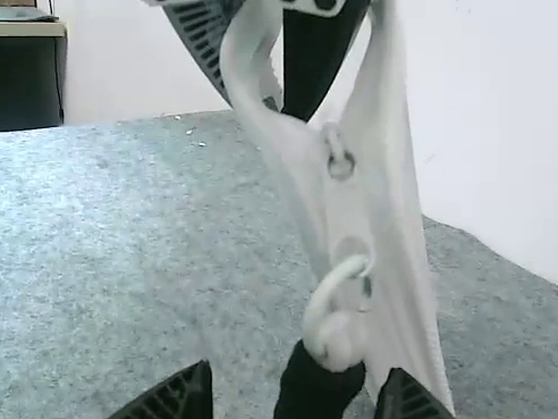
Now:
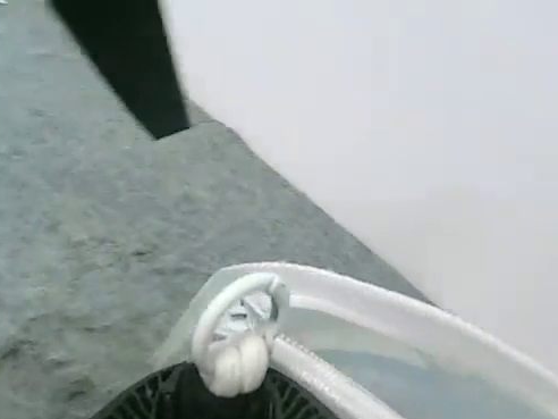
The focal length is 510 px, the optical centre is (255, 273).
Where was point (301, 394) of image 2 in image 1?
on the gripper
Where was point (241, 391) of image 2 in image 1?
moved
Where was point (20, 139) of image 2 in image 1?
[235, 267]
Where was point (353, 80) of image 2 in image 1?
out of view
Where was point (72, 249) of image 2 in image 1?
hidden
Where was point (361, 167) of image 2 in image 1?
out of view
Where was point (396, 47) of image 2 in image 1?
out of view
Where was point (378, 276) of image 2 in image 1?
out of view
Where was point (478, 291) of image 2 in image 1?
out of view
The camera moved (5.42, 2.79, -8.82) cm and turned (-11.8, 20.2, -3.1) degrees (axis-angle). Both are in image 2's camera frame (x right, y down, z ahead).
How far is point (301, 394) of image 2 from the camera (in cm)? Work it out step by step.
Same point in image 1: it moves with the camera, so can't triangulate
Estimated depth ≈ 11.7 cm
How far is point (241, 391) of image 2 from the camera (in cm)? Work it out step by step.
Same point in image 1: it moved, so can't triangulate
Estimated depth ≈ 11.8 cm
